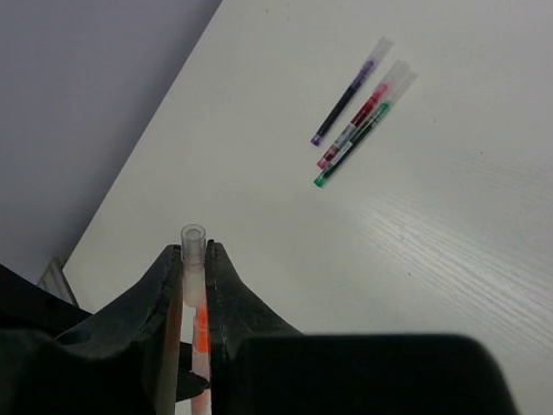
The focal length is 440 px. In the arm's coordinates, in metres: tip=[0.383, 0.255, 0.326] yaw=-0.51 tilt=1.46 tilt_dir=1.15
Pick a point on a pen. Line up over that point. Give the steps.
Pen: at (385, 44)
Spot straight below the gripper: (196, 251)
Offset right in the picture ≈ 0.028 m
Offset up in the picture ≈ 0.332 m
Picture right, in the arm's axes = (cos(yaw), sin(yaw)) = (cos(-0.51), sin(-0.51)) = (0.873, -0.488)
Picture up, in the arm's axes = (-sin(yaw), cos(yaw)) = (0.488, 0.873)
Move = offset right × picture right + offset up × picture up = 0.028 × (0.873, -0.488) + 0.332 × (0.488, 0.873) = (0.186, 0.276) m
Goal = tip + move = (0.383, 0.255) + (0.186, 0.276) = (0.569, 0.531) m
Length of the move = √(0.186² + 0.276²) = 0.333 m
Already lined up (within 0.02 m)? 0.333 ≥ 0.02, so no
